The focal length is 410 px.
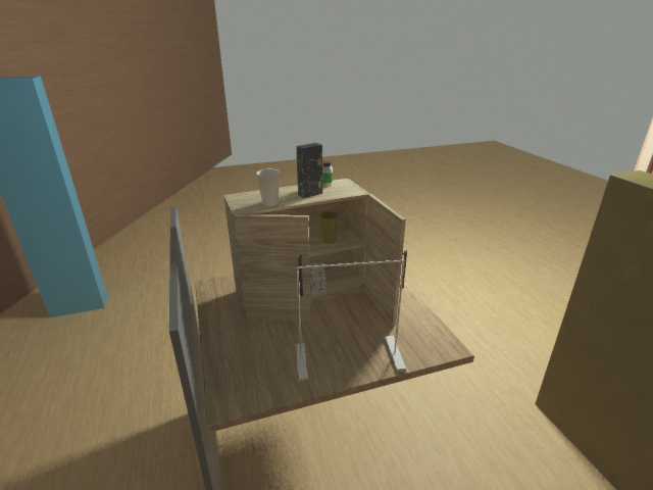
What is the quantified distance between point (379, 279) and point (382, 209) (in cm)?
27.9

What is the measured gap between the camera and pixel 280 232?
136.5cm

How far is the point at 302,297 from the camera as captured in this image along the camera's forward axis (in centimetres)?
148.5

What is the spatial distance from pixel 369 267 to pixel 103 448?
1510 mm

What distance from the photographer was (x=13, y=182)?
7.758 feet

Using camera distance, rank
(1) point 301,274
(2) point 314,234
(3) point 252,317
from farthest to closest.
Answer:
(2) point 314,234 → (3) point 252,317 → (1) point 301,274

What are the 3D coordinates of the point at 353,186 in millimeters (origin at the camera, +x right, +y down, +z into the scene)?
(104, -226, 1590)

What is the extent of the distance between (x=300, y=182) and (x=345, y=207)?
1.047 feet

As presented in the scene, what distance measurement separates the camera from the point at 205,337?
145.7 cm

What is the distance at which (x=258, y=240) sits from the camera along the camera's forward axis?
4.535ft

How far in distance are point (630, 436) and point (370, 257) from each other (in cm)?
125.7

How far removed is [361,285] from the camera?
67.32 inches

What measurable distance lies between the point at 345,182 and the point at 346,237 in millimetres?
219

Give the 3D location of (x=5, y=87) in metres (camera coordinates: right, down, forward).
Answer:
(-1.679, -0.825, 2.161)

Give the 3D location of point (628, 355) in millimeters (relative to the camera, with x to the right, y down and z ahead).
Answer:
(1166, 428, 1597)

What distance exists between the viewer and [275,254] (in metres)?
1.406

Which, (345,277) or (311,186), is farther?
(345,277)

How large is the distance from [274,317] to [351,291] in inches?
13.50

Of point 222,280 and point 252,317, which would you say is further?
point 222,280

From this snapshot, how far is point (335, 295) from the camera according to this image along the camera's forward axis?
1667 mm

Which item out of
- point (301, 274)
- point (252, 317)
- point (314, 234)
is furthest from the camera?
point (314, 234)

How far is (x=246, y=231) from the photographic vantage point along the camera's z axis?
1.368 meters

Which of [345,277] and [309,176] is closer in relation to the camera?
[309,176]
